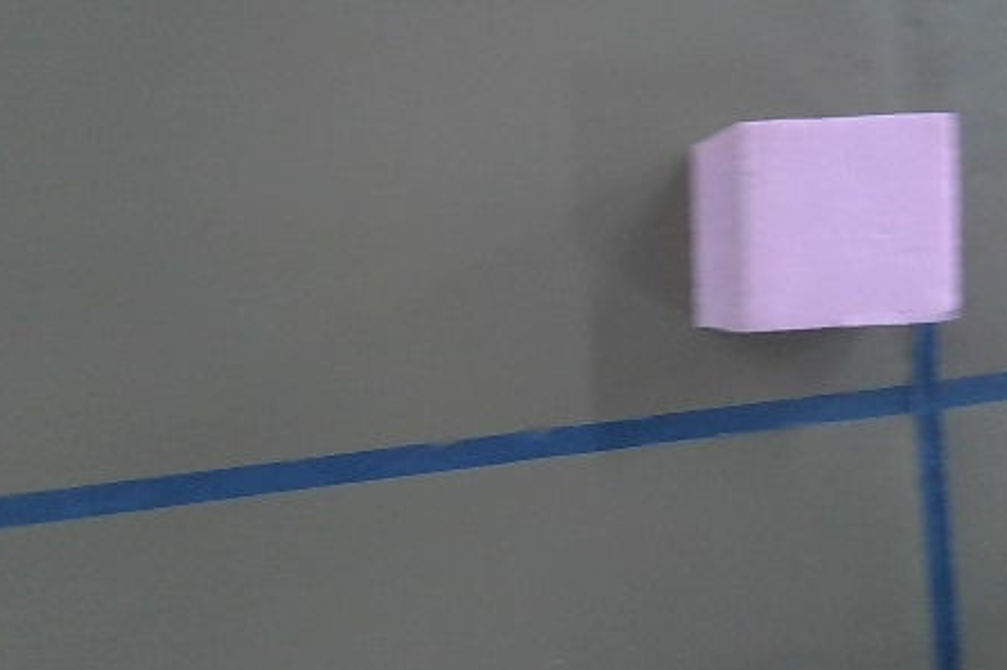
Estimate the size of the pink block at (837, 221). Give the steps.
Actual span ≈ 8.2 cm
Opposite edges: (695, 229), (959, 216)
Span in the image = sqrt((959 - 695)^2 + (229 - 216)^2) = 264 px
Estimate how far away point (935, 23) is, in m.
0.363
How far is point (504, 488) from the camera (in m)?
0.343
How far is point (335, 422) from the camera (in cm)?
33.7
